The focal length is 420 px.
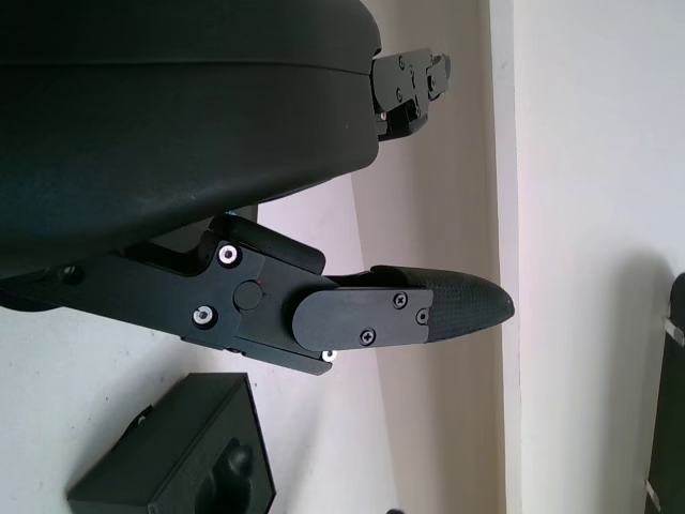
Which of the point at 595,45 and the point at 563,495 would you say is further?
the point at 563,495

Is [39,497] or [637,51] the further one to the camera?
[637,51]

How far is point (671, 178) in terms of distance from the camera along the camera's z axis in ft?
1.524

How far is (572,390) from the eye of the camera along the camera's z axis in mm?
580

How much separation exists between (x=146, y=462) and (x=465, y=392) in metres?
0.553

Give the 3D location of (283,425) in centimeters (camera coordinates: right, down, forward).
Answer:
(-4.5, 13.2, 32.0)

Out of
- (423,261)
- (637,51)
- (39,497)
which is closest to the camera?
(39,497)

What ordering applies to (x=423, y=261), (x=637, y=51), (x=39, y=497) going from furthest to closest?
(x=423, y=261), (x=637, y=51), (x=39, y=497)

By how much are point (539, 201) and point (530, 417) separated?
32.2 cm

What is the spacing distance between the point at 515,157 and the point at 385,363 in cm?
34.1

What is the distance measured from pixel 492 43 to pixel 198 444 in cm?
44.4

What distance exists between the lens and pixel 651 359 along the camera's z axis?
547mm

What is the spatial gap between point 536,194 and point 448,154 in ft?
0.369

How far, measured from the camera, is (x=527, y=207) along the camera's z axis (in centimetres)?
49.7

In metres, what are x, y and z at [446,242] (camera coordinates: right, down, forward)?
(0.135, -0.014, 0.542)

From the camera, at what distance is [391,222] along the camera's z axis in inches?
21.41

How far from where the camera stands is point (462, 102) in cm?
47.4

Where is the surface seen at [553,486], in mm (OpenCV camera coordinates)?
(329, 363, 647)

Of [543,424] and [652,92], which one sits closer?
[652,92]

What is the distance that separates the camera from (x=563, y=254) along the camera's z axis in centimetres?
51.3

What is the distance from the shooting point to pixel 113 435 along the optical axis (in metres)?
0.168

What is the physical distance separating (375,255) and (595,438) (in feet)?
1.383

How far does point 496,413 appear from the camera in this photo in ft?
2.043
